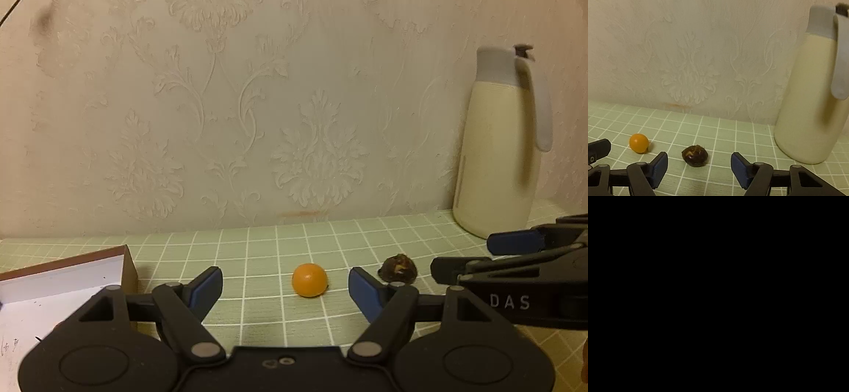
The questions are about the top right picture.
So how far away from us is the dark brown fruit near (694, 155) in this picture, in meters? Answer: The camera is 0.253 meters from the dark brown fruit near (694, 155).
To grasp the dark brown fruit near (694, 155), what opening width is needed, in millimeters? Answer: I'd put it at 37 millimeters.
